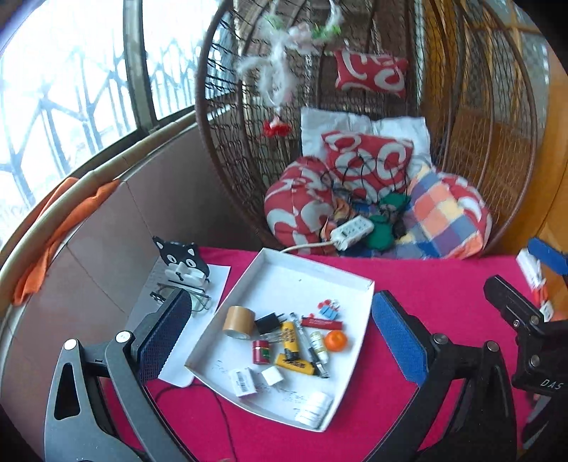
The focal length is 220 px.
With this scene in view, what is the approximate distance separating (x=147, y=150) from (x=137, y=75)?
26.0 centimetres

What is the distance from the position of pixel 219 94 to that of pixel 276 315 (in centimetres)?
52.3

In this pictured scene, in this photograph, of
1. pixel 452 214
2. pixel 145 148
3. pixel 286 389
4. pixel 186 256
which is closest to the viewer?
pixel 286 389

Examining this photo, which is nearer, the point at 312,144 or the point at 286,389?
the point at 286,389

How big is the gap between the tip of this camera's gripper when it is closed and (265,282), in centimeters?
34.2

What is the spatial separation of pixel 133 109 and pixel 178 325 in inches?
27.59

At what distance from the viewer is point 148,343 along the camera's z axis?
0.07 metres

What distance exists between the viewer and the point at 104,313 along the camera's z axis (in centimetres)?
30.7

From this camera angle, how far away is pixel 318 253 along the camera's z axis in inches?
20.76

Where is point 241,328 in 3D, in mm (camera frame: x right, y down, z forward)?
(-66, 162, 340)

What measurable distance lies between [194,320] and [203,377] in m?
0.13

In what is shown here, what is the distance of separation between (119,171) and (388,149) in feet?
2.88

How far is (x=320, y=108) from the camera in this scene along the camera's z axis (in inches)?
32.48

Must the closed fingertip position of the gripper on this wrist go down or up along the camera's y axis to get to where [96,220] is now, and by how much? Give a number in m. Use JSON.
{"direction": "up", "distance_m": 0.057}

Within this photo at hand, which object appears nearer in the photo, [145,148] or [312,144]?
[145,148]

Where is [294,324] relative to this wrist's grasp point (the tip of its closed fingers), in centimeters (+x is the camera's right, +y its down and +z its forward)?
(2.5, 13.6, 25.1)

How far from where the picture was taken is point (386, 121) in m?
0.80

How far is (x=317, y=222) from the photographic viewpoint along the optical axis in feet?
1.74

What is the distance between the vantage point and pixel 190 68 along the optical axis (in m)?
0.80

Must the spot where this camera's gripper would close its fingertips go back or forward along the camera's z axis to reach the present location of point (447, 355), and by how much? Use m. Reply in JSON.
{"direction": "back", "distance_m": 0.077}

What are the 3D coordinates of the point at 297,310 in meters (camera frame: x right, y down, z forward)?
(0.032, 0.154, 0.411)

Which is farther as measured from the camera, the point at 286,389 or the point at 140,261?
the point at 140,261

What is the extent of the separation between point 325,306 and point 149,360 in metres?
0.37

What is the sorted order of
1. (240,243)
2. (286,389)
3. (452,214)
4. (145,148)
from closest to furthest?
(286,389) < (145,148) < (452,214) < (240,243)

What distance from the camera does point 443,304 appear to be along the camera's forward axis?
0.38 meters

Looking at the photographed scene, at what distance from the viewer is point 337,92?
0.78 metres

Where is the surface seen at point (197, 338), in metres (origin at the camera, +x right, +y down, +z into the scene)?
(-0.162, 0.206, 0.366)
